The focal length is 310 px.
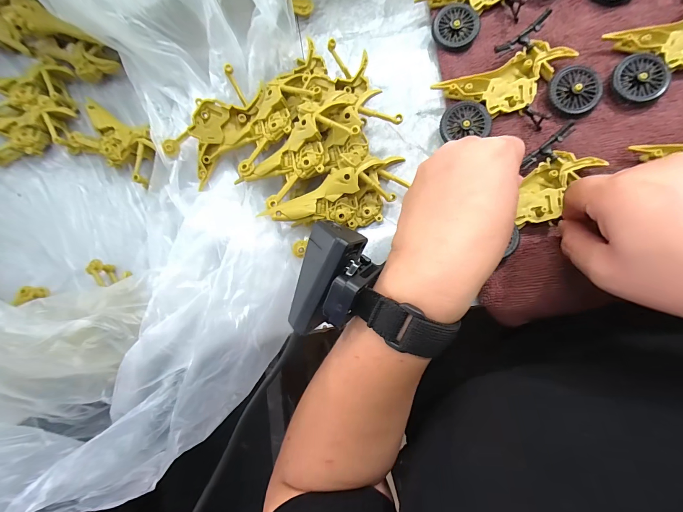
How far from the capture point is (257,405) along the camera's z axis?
223 mm

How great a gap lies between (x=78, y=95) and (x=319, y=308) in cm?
34.1

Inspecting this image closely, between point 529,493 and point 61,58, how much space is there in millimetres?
536

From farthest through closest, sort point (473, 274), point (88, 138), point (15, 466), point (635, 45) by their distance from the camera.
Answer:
1. point (88, 138)
2. point (635, 45)
3. point (15, 466)
4. point (473, 274)

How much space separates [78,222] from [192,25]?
20.8 cm

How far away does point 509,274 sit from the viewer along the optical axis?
227 millimetres

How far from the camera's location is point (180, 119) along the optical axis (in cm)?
28.0

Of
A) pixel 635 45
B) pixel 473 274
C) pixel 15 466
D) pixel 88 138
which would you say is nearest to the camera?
pixel 473 274

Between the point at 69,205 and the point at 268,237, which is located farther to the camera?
the point at 69,205

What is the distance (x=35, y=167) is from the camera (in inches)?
12.18

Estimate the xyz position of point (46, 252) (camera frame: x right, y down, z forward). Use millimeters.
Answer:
(-278, -4, 292)

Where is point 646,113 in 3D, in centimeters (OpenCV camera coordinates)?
(23.1, -10.8, 23.5)

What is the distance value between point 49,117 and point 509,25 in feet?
1.386

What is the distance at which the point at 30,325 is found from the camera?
21.3 cm

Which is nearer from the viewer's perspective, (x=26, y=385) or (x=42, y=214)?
(x=26, y=385)

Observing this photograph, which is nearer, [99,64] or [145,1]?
[145,1]

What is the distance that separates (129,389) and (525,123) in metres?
0.356

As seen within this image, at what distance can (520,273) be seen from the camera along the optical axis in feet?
0.742

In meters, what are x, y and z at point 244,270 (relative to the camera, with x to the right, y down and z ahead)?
(-0.068, 0.010, 0.215)

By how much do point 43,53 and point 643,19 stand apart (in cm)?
53.7

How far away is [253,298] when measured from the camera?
0.223 metres

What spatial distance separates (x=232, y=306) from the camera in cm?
21.0

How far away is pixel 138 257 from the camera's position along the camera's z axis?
28.2cm
